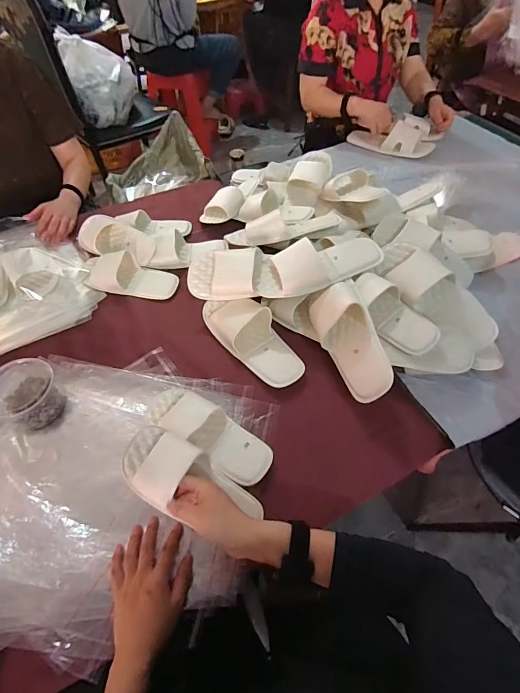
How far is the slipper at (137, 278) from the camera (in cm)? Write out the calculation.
Edges: (88, 267), (179, 281)
Physical size across the view ≈ 21.7 cm
Size in pixels = √((179 − 88)² + (281 − 267)²) = 92 px
Focal length ≈ 360 px
Depth = focal length × physical size / size in pixels = 360 × 21.7 / 92 = 84.9 cm
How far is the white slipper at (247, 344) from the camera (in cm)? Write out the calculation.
Edges: (209, 301), (292, 384)
Physical size across the view ≈ 23.9 cm
Size in pixels = √((292 − 209)² + (384 − 301)²) = 117 px
Depth = focal length × physical size / size in pixels = 360 × 23.9 / 117 = 73.5 cm
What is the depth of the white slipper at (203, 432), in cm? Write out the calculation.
Edges: (157, 396), (266, 473)
Physical size across the view ≈ 22.4 cm
Size in pixels = √((266 − 157)² + (473 − 396)²) = 133 px
Depth = focal length × physical size / size in pixels = 360 × 22.4 / 133 = 60.6 cm
